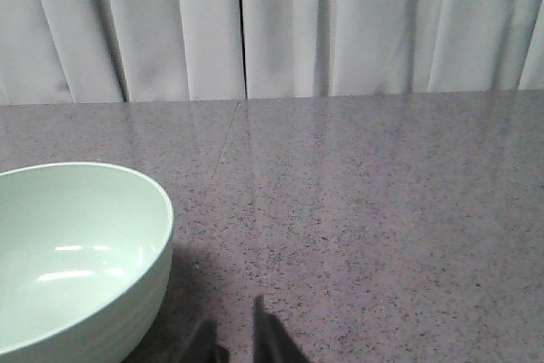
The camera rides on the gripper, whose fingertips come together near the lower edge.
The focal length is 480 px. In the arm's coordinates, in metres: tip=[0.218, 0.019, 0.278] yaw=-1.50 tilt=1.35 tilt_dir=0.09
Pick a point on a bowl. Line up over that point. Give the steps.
Bowl: pixel (29, 281)
Spot straight below the gripper: below the picture
Gap right in the picture ≈ -0.180 m
Gap up in the picture ≈ 0.216 m
Picture right, in the arm's axes = (cos(yaw), sin(yaw)) = (cos(-1.50), sin(-1.50)) = (0.071, -0.997)
Picture up, in the arm's axes = (-sin(yaw), cos(yaw)) = (0.997, 0.071)
Move = gap right × picture right + gap up × picture up = -0.180 × (0.071, -0.997) + 0.216 × (0.997, 0.071) = (0.203, 0.195) m
Goal = tip + move = (0.218, 0.019) + (0.203, 0.195) = (0.421, 0.214) m
Length of the move = √(0.203² + 0.195²) = 0.281 m
Lined up already (within 0.02 m)? 0.281 ≥ 0.02, so no
